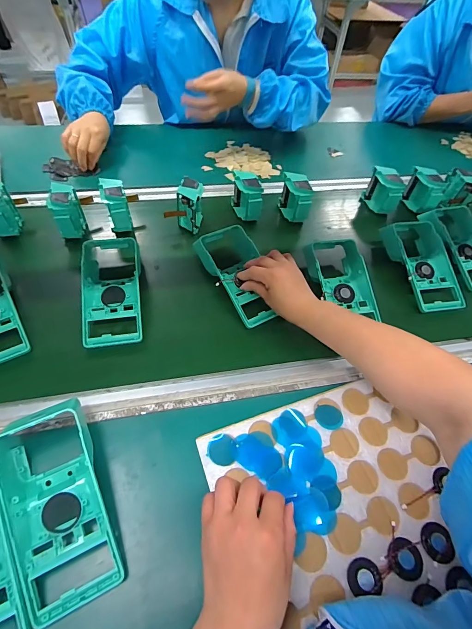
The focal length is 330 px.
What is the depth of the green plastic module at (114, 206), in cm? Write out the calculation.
Endpoints: (106, 178), (123, 233)
True span ≈ 10.5 cm
Span in the image = √((123 - 106)² + (233 - 178)²) = 58 px
Depth = focal length · true span / span in the image = 330 · 10.5 / 58 = 59.7 cm
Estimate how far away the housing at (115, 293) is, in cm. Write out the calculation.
Endpoints: (109, 238), (112, 346)
True span ≈ 16.1 cm
Span in the image = √((112 - 109)² + (346 - 238)²) = 108 px
Depth = focal length · true span / span in the image = 330 · 16.1 / 108 = 49.2 cm
